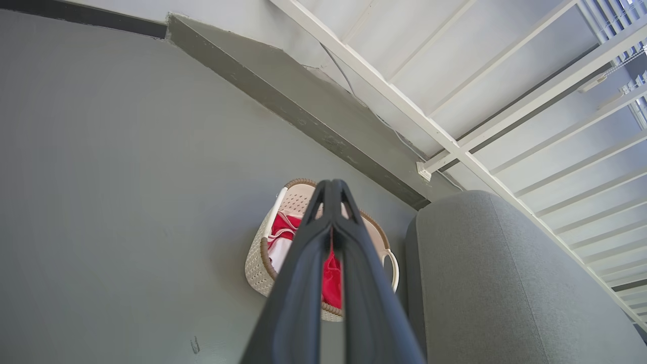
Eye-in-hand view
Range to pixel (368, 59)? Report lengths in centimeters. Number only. 88.5
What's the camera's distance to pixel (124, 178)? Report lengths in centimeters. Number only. 45.0
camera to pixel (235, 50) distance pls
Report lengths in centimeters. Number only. 73.8
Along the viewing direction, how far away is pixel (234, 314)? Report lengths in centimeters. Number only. 44.0
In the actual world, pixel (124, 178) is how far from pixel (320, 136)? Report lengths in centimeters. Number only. 55.3
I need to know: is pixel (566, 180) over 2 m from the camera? Nope
